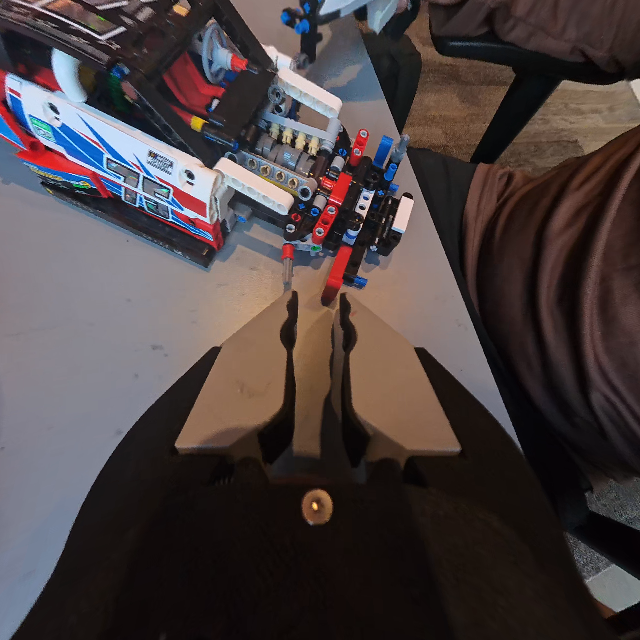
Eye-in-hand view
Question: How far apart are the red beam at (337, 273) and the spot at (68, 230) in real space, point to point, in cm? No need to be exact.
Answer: 15 cm

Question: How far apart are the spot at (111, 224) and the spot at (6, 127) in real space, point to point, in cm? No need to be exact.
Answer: 5 cm

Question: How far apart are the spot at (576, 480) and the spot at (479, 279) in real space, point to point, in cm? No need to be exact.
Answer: 22 cm

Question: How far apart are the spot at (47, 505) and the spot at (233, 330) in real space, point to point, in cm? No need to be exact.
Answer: 11 cm

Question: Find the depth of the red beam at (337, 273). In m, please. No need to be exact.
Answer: 0.16 m

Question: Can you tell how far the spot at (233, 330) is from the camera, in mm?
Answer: 152 mm

